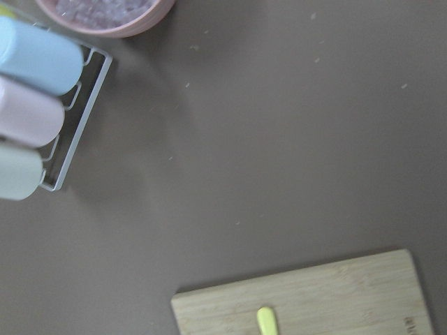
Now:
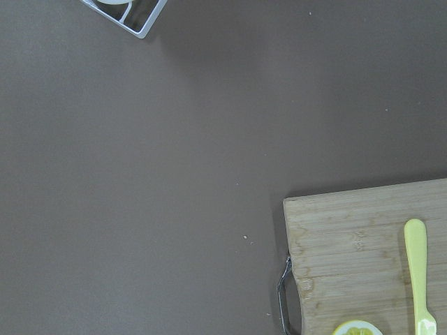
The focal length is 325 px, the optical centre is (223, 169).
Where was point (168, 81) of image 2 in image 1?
[82, 217]
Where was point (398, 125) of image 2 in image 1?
[248, 232]
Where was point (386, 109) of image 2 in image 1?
[238, 221]
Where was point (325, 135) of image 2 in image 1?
[196, 245]
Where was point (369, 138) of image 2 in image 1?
[228, 244]
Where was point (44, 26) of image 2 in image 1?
out of view
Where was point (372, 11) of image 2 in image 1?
[216, 148]
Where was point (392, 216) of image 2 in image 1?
[248, 305]
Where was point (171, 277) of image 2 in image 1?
out of view
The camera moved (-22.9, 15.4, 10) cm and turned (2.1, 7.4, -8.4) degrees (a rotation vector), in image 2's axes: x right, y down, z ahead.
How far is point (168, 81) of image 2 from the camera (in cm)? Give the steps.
Same point in image 1: (82, 217)
Lens distortion: small
Corrected for the turn = (82, 217) rotated by (-2.1, -7.4, 8.4) degrees = (21, 207)
Shift in x = 21 − 168 = -147 px
Pixels from centre = 21 − 223 = -202 px
Depth = (focal length × move right − pixels from centre × move ahead) / shift = (325 × (-22.9) − (-202) × 10) / (-147) = (-7442.5 − (-2020)) / (-147) = -5422.5 / (-147) = 36.9 cm
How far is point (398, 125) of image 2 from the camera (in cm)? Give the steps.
Same point in image 1: (248, 232)
Lens distortion: small
Corrected for the turn = (248, 232) rotated by (-2.1, -7.4, 8.4) degrees = (196, 244)
Shift in x = 196 − 398 = -202 px
Pixels from centre = 196 − 223 = -27 px
Depth = (focal length × move right − pixels from centre × move ahead) / shift = (325 × (-22.9) − (-27) × 10) / (-202) = (-7442.5 − (-270)) / (-202) = -7172.5 / (-202) = 35.5 cm
